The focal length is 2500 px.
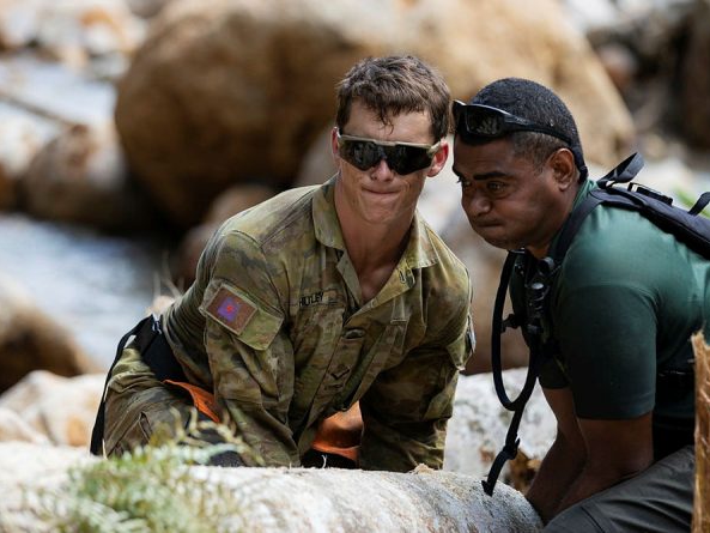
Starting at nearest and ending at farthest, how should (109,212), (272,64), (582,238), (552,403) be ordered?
1. (582,238)
2. (552,403)
3. (272,64)
4. (109,212)

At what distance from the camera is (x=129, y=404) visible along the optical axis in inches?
368

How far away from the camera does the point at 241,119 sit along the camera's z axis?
2738cm

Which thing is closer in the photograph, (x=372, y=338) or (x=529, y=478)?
(x=372, y=338)

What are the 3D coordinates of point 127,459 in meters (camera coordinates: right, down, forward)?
(-0.50, 0.42, 5.48)

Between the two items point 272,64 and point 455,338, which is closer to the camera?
point 455,338

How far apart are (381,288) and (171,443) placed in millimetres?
3314

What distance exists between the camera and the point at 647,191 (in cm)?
781

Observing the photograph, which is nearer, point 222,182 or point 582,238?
point 582,238

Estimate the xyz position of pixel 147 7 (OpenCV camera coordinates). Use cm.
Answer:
(-452, -565, 5460)

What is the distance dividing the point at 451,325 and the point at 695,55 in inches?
1408

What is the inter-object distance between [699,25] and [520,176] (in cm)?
3760

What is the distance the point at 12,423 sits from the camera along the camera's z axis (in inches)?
561

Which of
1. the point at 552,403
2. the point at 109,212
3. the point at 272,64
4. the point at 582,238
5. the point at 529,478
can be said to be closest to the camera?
the point at 582,238

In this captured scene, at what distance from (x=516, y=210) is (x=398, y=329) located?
5.03 ft

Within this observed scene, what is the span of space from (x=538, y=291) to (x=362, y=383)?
200cm

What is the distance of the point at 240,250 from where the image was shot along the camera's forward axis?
28.2 feet

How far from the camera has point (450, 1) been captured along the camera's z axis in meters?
26.9

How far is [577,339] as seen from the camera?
7.05 m

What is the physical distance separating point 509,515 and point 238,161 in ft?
66.7

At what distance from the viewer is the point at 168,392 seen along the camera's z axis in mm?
9325

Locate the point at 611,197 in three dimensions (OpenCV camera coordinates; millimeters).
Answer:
(766, -208, 7477)

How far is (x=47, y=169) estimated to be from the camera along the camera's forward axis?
32168 millimetres
